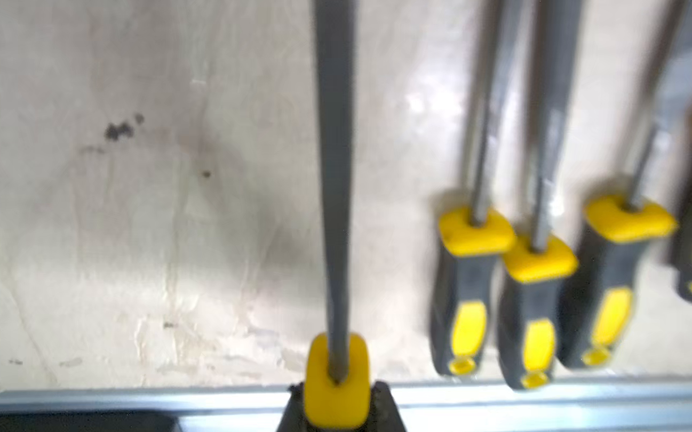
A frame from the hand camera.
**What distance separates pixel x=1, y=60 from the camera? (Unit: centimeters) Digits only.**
6.4

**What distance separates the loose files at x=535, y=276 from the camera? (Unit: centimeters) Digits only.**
9.2

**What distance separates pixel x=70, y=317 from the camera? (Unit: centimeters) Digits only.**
10.9

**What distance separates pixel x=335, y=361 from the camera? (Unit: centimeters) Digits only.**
8.3

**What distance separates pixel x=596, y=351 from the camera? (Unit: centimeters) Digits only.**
10.9

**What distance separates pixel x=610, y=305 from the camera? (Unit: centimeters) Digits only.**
9.8

